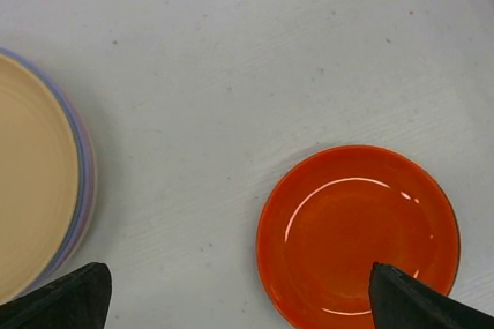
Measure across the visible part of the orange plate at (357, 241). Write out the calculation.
Actual span ≈ 15.0 cm
Edges: (273, 303), (435, 182)
Span in pixels = sqrt((435 - 273)^2 + (303 - 182)^2) = 202 px
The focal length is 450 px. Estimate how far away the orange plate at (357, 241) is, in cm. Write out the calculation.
Depth = focal length * actual span / span in pixels = 450 * 15.0 / 202 = 33.4 cm
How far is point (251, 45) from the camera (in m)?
0.359
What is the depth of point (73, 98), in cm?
36.2
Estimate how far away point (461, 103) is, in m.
0.354
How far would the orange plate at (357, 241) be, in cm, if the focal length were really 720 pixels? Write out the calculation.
Depth = focal length * actual span / span in pixels = 720 * 15.0 / 202 = 53.5 cm
